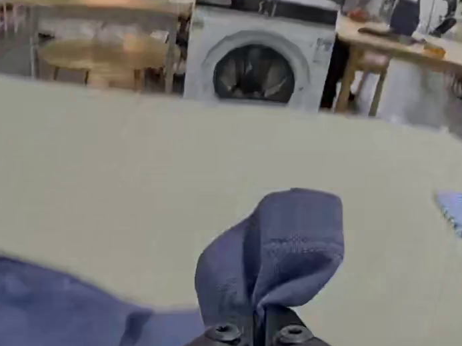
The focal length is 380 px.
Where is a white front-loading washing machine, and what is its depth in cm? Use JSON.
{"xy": [260, 43], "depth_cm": 148.8}
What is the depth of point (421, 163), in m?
0.900
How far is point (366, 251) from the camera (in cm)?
57.5
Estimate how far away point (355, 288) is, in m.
0.499
